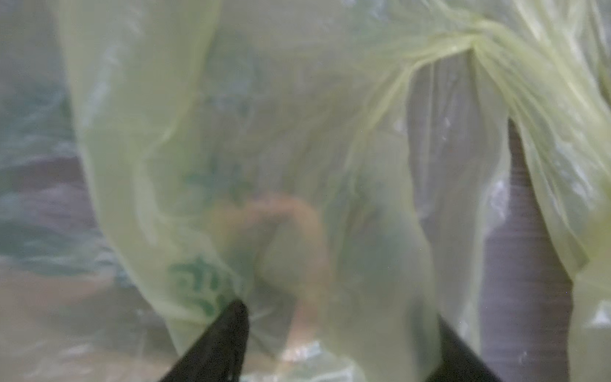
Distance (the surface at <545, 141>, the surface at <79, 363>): 0.187 m
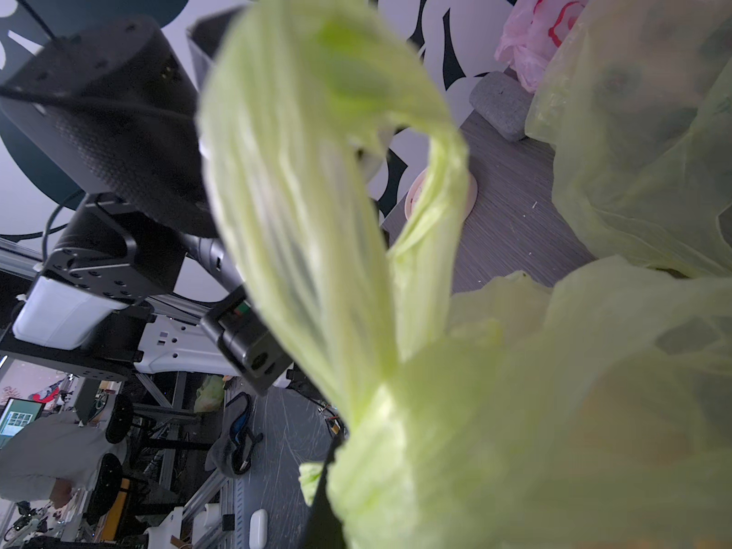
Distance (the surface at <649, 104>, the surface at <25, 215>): 0.900 m
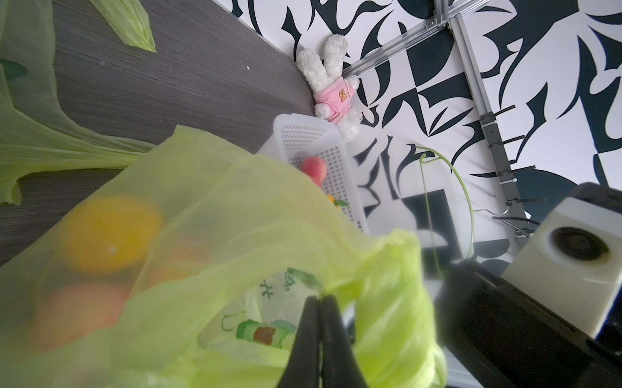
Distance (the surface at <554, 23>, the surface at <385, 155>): 0.513 m
